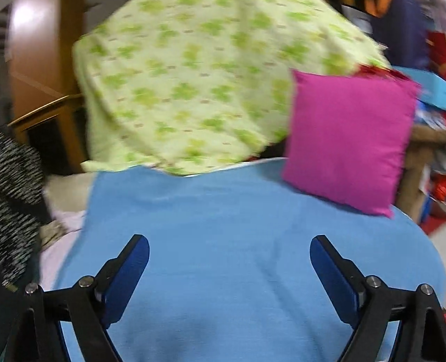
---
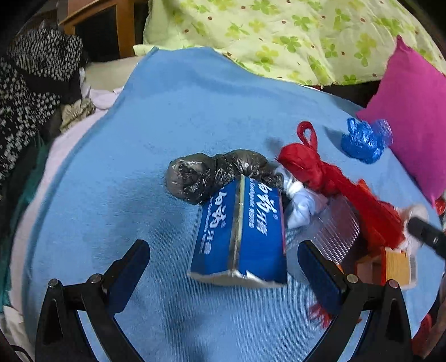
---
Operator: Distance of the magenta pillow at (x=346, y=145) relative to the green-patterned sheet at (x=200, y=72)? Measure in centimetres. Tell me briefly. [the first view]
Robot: About 81.7 cm, straight-line.
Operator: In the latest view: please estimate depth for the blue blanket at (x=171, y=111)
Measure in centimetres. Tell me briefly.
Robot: 30.8 cm.
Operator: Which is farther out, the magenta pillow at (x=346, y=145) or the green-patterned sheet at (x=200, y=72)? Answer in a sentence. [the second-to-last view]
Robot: The green-patterned sheet is further away.
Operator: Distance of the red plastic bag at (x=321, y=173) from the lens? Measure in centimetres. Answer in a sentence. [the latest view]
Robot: It's roughly 16.1 cm from the lens.
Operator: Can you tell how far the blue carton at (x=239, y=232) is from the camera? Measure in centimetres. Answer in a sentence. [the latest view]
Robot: It's about 11.1 cm away.
